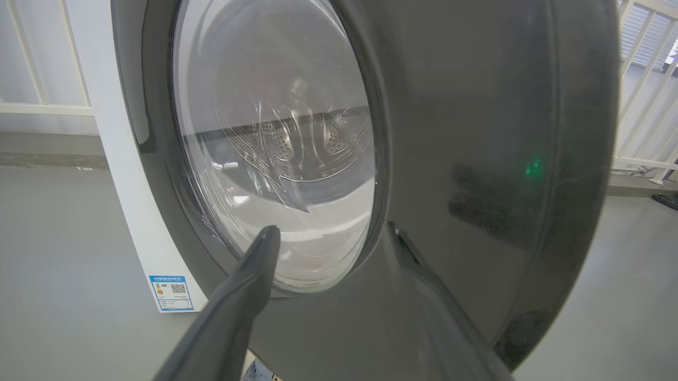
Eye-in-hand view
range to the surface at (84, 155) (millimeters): 1065
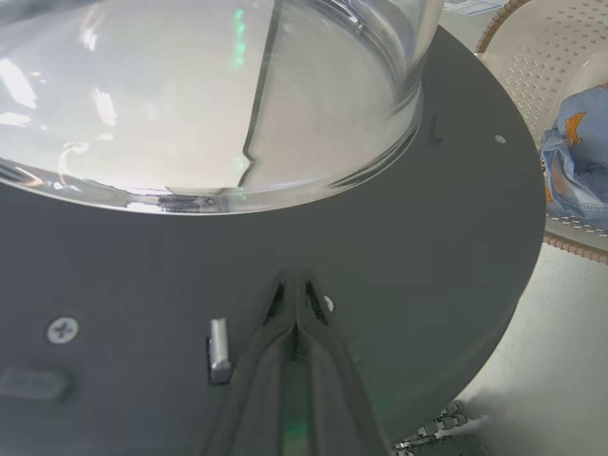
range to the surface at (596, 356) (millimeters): 400
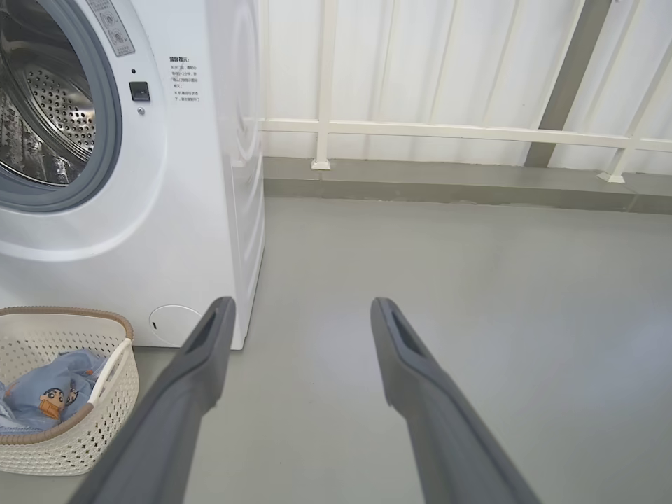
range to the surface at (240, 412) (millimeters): 532
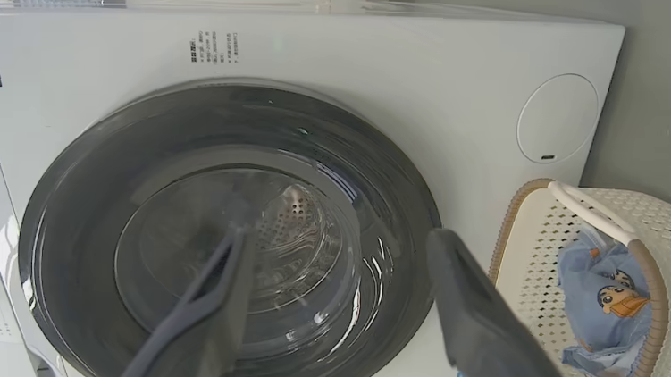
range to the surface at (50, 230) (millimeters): 421
